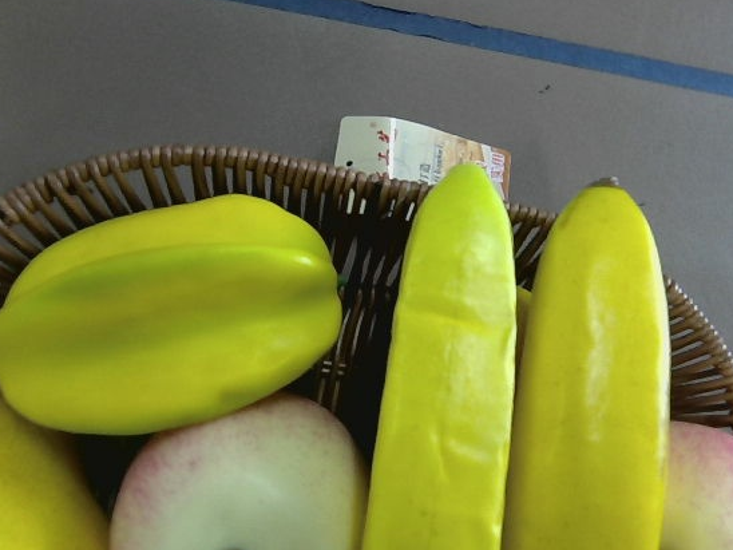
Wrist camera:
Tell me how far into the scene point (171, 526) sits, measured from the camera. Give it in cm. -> 15.5 cm
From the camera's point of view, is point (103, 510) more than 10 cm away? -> yes
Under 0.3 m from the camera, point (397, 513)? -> yes
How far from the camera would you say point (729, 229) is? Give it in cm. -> 27.2 cm
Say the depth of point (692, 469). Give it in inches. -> 6.9 in
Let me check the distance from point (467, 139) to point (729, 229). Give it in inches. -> 4.9 in
